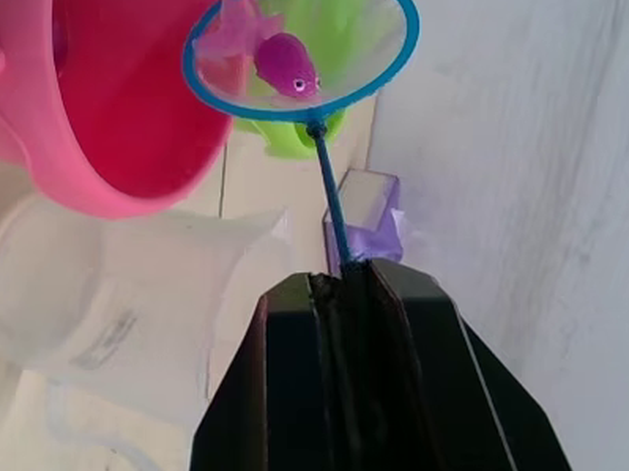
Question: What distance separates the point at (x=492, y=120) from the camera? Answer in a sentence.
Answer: The point at (x=492, y=120) appears at a camera distance of 78.9cm.

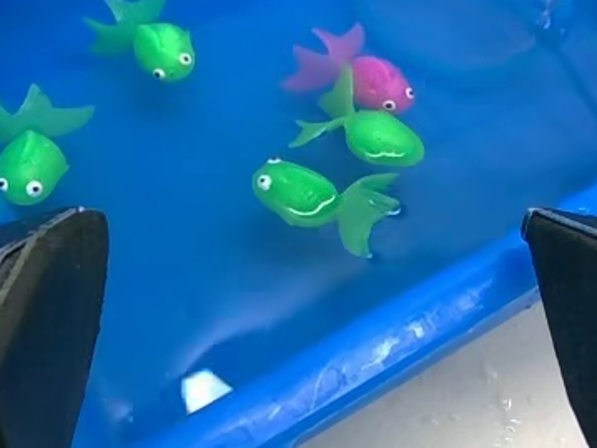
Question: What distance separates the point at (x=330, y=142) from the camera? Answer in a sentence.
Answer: The point at (x=330, y=142) appears at a camera distance of 19.0cm.

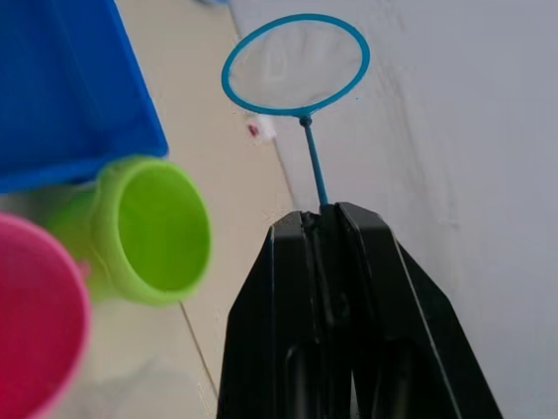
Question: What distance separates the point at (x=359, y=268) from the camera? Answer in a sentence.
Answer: The point at (x=359, y=268) appears at a camera distance of 6.5cm.

